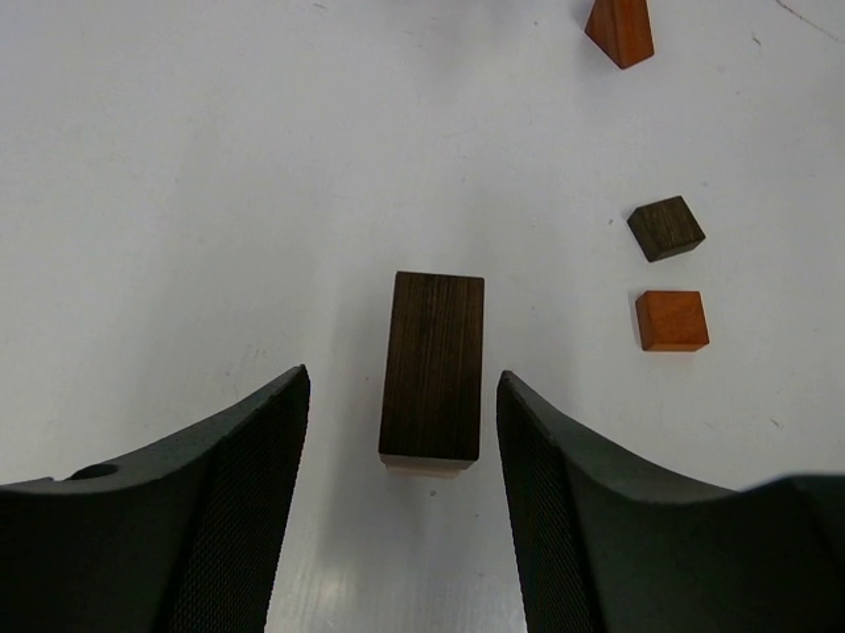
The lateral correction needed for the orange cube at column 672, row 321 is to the right.
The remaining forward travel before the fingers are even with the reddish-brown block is 28.0 cm.
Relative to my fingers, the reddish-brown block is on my right.
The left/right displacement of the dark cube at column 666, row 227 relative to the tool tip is 14.1 cm to the right.
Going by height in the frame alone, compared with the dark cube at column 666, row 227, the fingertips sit lower.
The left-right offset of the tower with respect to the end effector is 1.0 cm to the right.
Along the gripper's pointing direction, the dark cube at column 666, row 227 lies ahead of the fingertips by 14.2 cm.
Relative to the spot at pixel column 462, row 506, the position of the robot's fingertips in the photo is higher.
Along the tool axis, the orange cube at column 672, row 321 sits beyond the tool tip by 8.9 cm.
